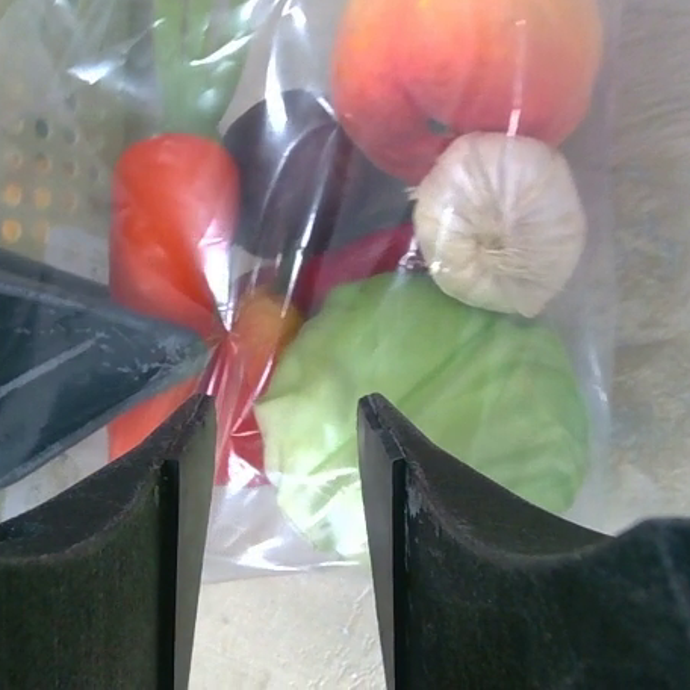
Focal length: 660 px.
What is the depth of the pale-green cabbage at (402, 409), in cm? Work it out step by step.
Physical size ≈ 8.9 cm
Opposite edges: (266, 441), (571, 370)
Size in pixels = √((571 − 266)² + (441 − 370)²) = 313 px
Depth = focal length × physical size ÷ size in pixels = 660 × 8.9 ÷ 313 = 18.8 cm
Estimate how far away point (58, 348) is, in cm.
18.1
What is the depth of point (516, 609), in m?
0.05
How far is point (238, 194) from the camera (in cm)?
20.4
